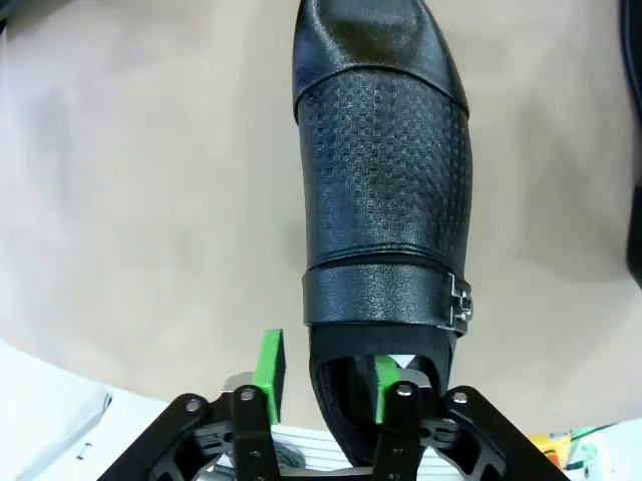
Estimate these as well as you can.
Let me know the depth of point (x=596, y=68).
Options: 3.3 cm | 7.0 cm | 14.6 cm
14.6 cm
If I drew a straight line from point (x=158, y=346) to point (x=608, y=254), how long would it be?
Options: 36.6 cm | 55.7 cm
36.6 cm
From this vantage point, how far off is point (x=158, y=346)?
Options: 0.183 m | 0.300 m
0.300 m
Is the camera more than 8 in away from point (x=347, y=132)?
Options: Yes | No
No
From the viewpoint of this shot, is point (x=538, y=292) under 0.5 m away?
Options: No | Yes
Yes
